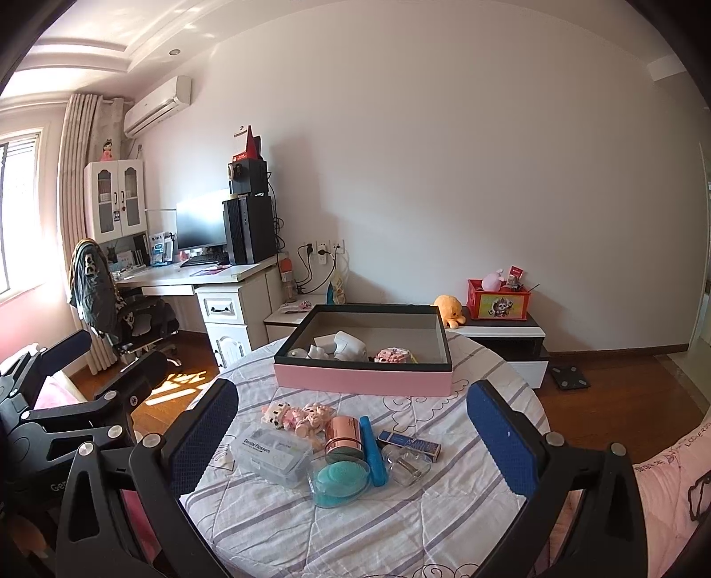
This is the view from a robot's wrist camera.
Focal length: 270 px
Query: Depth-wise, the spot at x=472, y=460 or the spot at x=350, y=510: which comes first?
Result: the spot at x=350, y=510
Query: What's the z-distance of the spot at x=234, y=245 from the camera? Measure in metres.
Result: 1.4 meters
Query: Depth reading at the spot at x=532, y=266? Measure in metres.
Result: 1.4 meters
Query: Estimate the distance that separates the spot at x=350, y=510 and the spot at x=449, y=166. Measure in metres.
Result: 1.6 meters
